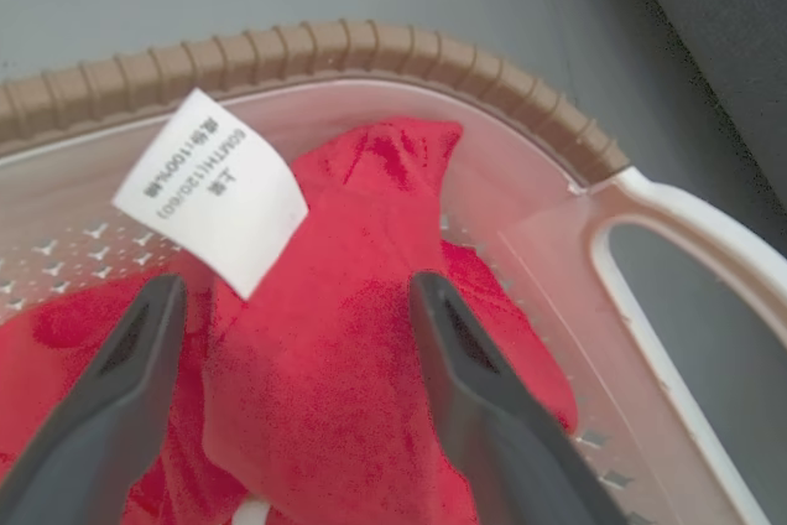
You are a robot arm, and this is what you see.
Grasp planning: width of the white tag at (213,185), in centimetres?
2.9
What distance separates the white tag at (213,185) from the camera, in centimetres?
10.1
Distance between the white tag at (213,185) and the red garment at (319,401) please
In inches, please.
1.7
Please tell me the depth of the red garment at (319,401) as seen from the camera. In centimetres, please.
10.6
